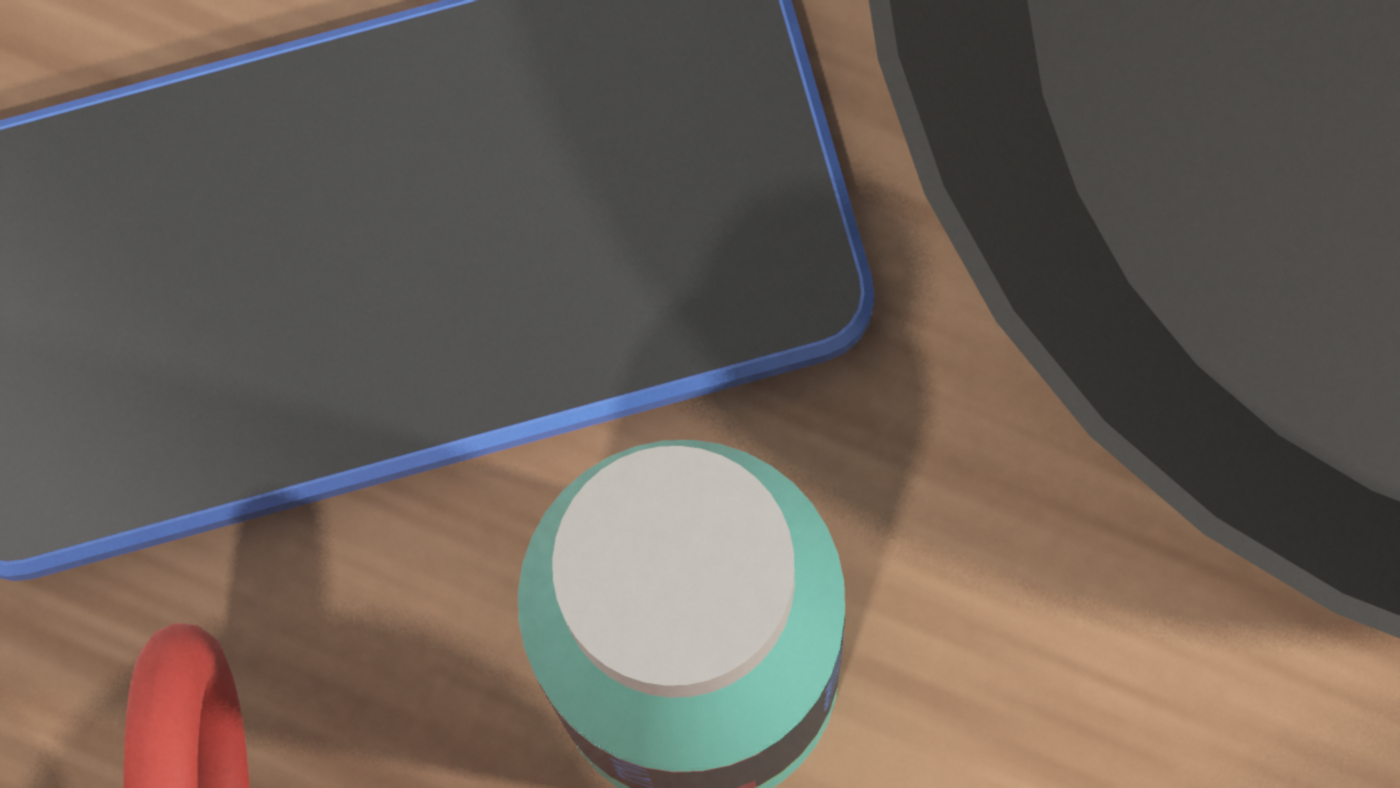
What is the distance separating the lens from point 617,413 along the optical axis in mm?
568

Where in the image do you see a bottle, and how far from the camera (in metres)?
(685, 617), 0.463 metres

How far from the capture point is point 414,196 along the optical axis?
0.57 meters

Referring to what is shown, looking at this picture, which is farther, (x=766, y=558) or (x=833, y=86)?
(x=833, y=86)

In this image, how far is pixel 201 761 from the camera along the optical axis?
1.760 feet

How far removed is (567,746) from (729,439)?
0.05 m

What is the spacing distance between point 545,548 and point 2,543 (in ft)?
0.37

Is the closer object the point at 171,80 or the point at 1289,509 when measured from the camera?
the point at 1289,509

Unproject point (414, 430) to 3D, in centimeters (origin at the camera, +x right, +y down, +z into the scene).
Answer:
(-4.3, 0.6, 56.6)

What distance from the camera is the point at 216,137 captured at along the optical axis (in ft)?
1.89

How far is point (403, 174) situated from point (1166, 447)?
126 millimetres

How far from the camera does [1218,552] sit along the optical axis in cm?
56.7

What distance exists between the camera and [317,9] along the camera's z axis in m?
0.59

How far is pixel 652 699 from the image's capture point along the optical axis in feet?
1.57

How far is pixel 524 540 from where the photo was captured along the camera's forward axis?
1.871 feet

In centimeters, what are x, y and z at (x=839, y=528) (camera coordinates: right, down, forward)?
(2.1, 2.0, 56.9)

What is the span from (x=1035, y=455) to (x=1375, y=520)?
2.07 inches

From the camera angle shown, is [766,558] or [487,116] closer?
[766,558]
